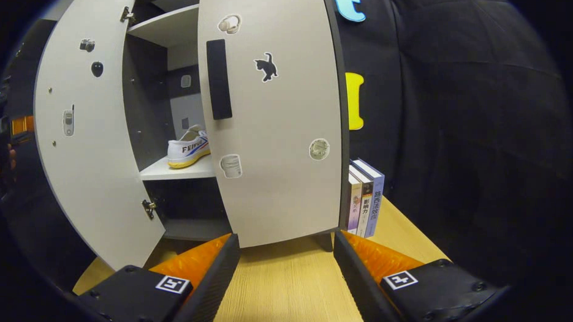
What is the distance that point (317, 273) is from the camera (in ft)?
1.427

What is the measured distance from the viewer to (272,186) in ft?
1.319

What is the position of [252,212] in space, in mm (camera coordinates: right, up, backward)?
(-74, -128, -412)

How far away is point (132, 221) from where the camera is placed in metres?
0.323

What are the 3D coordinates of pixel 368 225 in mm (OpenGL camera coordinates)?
(265, -242, -569)

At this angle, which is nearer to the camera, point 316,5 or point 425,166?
point 316,5

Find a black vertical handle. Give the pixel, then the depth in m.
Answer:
[219, 79], 0.279 m

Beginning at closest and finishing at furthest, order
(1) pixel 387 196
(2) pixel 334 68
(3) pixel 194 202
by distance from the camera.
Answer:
(2) pixel 334 68
(3) pixel 194 202
(1) pixel 387 196

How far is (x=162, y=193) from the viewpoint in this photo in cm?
48.7

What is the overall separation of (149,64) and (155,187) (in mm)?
421

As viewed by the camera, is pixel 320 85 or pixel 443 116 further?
pixel 443 116

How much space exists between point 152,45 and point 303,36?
1.618 ft

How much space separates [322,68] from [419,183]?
96.1 centimetres

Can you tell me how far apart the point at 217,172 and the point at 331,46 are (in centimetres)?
36.7

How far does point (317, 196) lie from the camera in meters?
0.436

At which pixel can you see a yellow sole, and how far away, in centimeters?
(182, 164), 40.9 centimeters

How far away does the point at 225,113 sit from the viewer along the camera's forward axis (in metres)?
0.301

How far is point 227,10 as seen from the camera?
0.808 ft

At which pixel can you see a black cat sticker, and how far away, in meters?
(267,67), 0.314 meters

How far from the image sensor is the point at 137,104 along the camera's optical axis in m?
0.387
